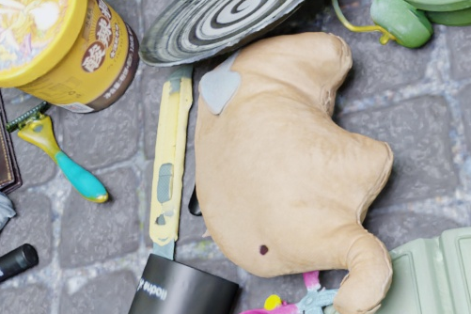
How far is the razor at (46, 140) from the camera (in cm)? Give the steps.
Opposite edges: (33, 108), (97, 202)
Actual size across the view ≈ 9.6 cm
Apparent size = √((97 - 33)² + (202 - 108)²) = 114 px
Focal length ≈ 860 px
Depth = focal length × actual size / apparent size = 860 × 9.6 / 114 = 72.4 cm
